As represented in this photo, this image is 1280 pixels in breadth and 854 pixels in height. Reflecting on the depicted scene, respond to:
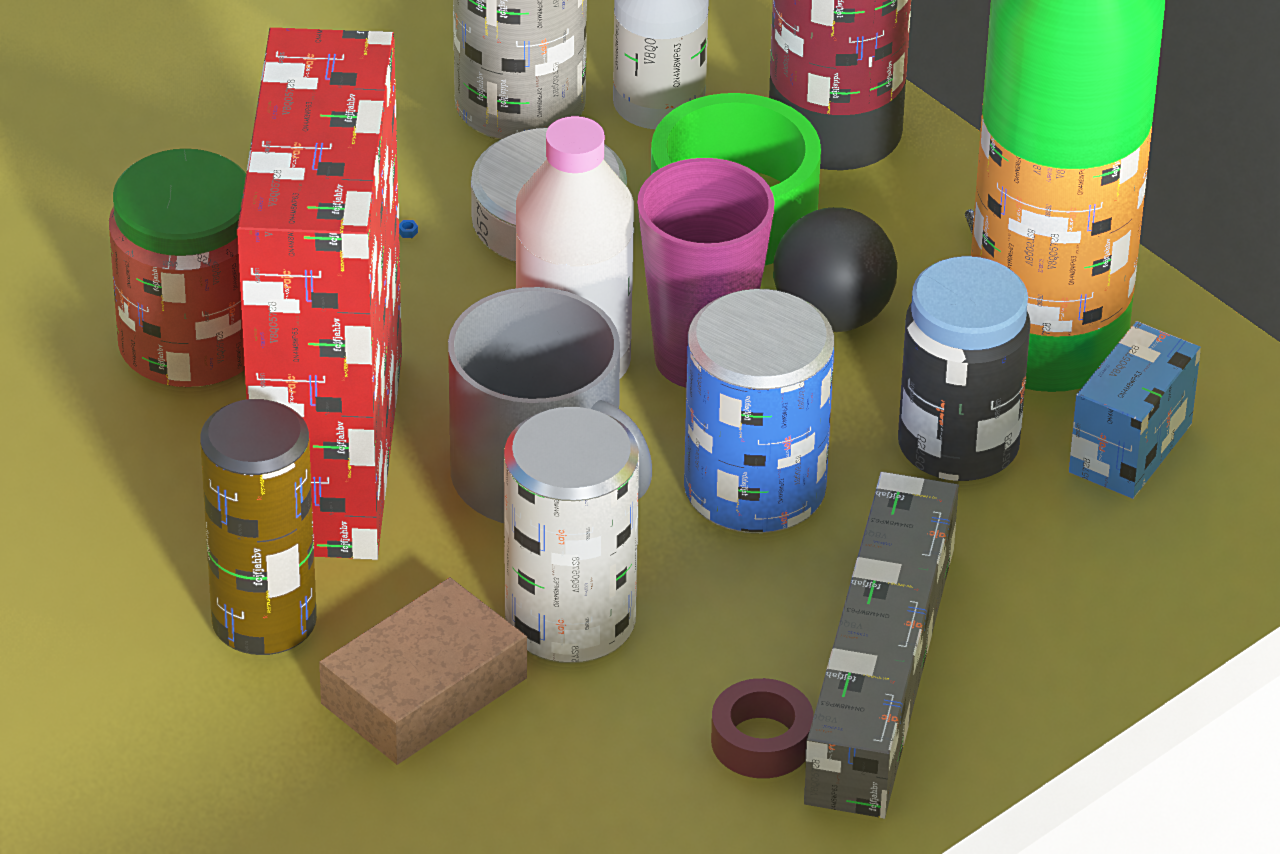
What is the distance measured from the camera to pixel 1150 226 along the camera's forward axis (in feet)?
12.206

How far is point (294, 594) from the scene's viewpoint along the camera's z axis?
99.38 inches

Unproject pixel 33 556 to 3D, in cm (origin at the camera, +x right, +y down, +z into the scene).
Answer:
(-31.0, 6.6, 259.9)

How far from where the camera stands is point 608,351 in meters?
2.615

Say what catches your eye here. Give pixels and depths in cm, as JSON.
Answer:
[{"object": "box", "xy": [327, 267], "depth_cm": 246.4}, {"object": "can", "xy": [259, 526], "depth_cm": 248.3}]

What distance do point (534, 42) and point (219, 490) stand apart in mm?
425

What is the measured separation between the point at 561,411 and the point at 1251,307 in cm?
125.0

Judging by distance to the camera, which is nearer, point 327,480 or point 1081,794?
point 1081,794

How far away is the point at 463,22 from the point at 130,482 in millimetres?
343

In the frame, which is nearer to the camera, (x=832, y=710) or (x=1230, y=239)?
(x=832, y=710)

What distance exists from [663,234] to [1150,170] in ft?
3.958

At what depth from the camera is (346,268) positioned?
246.4 centimetres

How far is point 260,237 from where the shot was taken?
245.3 centimetres

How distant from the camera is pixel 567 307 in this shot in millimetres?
2624

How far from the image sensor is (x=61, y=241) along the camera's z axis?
277.7cm

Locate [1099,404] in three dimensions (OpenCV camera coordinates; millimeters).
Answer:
(236, -12, 2611)

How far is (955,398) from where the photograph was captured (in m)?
2.601

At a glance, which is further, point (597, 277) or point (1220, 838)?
point (597, 277)
